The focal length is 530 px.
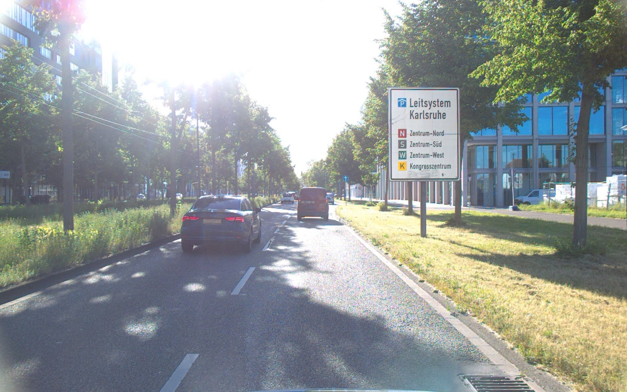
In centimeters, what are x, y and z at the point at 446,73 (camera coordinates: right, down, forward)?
(497, -444, 2048)

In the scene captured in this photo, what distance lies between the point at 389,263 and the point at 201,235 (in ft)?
14.2

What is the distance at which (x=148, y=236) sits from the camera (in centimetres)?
1467

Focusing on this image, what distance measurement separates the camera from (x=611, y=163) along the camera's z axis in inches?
2288

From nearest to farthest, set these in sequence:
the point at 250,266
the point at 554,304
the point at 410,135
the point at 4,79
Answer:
the point at 554,304 → the point at 250,266 → the point at 410,135 → the point at 4,79

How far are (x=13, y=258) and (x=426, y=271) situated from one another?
7407 millimetres

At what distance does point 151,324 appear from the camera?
6.32 meters

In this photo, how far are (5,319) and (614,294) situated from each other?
8664mm

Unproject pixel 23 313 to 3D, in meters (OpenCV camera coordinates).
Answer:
(-3.83, 1.49, 6.85)

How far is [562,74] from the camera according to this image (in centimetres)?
1124

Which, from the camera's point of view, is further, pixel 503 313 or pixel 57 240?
pixel 57 240

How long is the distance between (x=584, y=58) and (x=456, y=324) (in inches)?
286

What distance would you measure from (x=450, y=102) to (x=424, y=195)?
61.9 meters

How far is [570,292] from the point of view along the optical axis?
27.0 feet

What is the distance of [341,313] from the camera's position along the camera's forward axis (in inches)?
277

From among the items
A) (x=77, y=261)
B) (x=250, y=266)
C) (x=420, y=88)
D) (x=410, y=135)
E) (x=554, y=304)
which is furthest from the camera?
(x=420, y=88)

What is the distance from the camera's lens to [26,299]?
24.9 feet

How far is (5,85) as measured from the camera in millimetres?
31442

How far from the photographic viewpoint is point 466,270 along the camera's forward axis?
10.1 metres

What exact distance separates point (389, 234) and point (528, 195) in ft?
135

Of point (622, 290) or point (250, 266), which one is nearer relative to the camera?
point (622, 290)

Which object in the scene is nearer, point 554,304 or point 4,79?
point 554,304

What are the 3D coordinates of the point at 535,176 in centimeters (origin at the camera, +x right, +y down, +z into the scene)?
(2406, -172, 5853)
